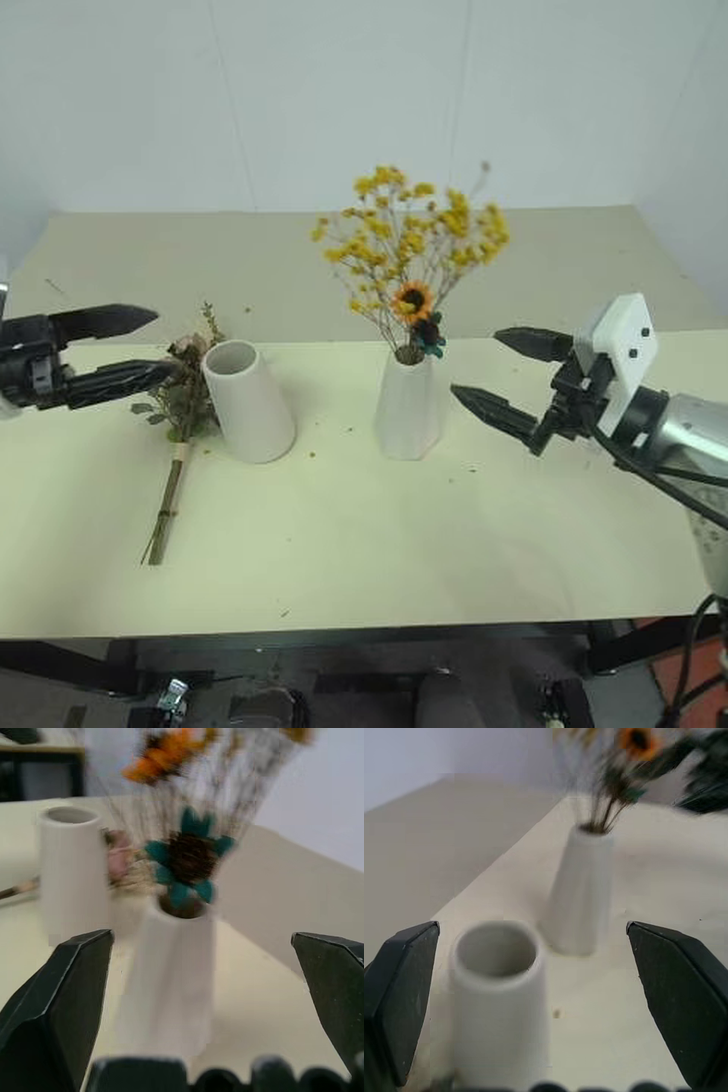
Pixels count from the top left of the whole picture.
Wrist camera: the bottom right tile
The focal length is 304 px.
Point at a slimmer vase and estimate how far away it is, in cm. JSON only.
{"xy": [580, 900], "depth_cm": 30.3}
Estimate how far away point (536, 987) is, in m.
0.17
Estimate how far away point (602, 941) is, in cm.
33.8
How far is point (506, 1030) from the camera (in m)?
0.17
